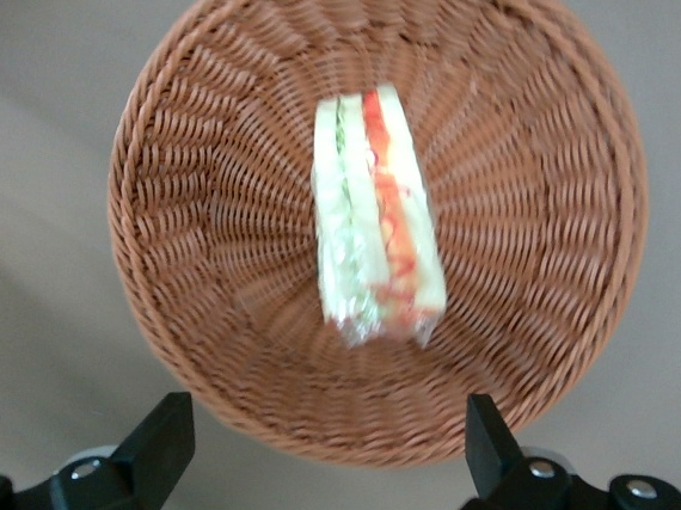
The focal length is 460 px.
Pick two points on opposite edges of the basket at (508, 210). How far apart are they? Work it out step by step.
Real span ≈ 29.2 cm
Edges: (109, 212), (646, 212)
Span in the image = 646 − 109 = 537 px
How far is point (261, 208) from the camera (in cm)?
29.6
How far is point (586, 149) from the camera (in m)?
0.256
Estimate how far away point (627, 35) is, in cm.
27.2
